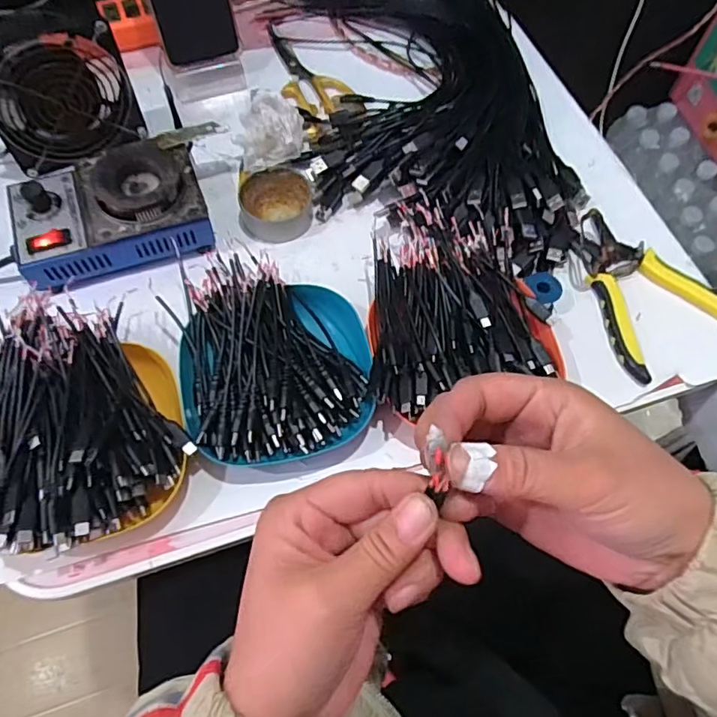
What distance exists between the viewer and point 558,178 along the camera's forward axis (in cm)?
53.3

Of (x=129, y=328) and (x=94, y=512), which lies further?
(x=129, y=328)

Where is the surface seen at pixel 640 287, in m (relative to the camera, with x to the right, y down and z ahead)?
(0.242, -0.061, 0.485)

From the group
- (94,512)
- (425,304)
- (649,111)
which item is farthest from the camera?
(649,111)

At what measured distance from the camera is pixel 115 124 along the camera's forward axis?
52.4 cm

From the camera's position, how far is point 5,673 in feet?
2.58

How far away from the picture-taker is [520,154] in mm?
518

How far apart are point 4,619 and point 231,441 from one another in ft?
2.24

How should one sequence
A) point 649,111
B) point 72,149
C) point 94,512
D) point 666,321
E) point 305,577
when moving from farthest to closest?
point 649,111 → point 72,149 → point 666,321 → point 94,512 → point 305,577

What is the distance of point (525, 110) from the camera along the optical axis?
0.55 metres

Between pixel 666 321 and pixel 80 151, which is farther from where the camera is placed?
pixel 80 151

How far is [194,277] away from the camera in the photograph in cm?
42.8

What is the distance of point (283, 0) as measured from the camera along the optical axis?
63.3 centimetres

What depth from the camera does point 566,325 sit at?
47.0 cm

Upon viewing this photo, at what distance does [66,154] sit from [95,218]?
4.77 inches

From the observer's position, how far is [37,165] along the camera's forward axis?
52.0cm

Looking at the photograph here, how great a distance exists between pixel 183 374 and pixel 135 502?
0.09m

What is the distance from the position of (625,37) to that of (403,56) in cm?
42.5

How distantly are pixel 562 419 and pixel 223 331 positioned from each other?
250mm

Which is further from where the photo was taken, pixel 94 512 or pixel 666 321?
pixel 666 321

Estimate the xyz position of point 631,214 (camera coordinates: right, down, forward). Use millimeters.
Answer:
(251, -133, 520)

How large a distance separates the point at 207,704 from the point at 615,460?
189 mm

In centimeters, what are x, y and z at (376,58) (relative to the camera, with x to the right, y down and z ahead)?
(1.9, -32.2, 60.5)
